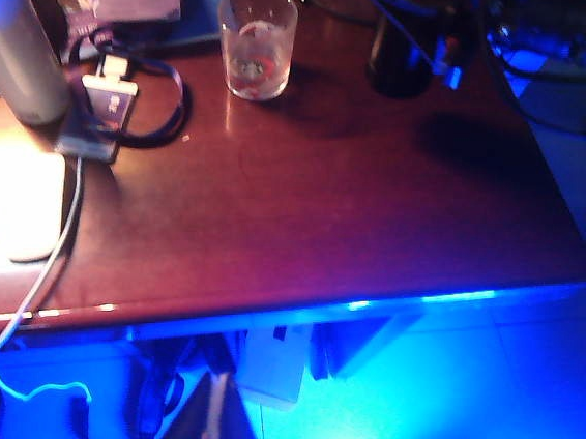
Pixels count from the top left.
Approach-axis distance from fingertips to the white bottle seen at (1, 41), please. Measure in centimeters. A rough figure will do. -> 35
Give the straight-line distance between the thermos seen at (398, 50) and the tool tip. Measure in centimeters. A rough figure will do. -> 38
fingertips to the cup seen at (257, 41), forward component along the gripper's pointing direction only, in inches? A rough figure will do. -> 16
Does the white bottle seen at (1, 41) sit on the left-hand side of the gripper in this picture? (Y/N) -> Y
